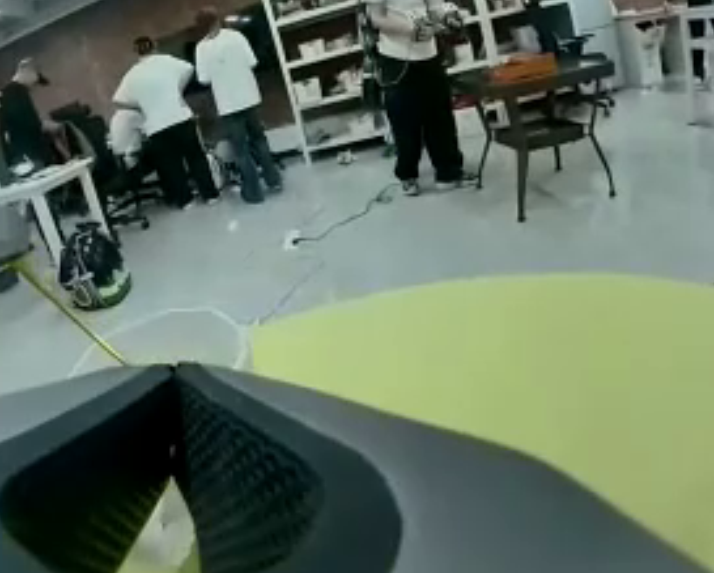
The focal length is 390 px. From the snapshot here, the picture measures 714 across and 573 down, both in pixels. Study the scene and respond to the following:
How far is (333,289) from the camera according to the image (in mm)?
1828

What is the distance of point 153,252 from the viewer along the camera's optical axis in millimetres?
2460

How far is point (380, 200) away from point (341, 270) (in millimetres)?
856

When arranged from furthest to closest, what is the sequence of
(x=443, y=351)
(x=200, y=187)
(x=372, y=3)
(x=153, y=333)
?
1. (x=200, y=187)
2. (x=372, y=3)
3. (x=443, y=351)
4. (x=153, y=333)

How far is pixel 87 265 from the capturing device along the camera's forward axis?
171.2 centimetres

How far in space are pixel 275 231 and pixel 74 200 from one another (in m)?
2.354

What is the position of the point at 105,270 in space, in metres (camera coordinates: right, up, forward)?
(-1.267, 0.024, 1.789)

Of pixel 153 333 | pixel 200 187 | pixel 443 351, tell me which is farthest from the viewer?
pixel 200 187

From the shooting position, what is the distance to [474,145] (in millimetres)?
3235

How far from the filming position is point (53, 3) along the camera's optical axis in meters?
2.962

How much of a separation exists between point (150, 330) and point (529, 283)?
326 mm

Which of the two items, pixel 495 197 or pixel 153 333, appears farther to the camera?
pixel 495 197

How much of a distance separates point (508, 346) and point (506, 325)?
2.5cm

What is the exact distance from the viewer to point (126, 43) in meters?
3.461

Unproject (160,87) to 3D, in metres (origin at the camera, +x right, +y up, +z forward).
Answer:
(-1.532, 1.632, 2.702)

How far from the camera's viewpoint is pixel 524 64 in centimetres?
189.6

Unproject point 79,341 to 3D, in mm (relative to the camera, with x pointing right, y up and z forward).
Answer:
(-1263, -341, 1609)

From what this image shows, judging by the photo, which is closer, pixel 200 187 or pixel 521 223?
pixel 521 223

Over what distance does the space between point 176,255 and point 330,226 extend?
996 mm

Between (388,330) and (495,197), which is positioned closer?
(388,330)

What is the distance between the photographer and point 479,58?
357.4 cm

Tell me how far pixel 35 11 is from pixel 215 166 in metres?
3.318

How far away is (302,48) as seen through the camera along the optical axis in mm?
3286
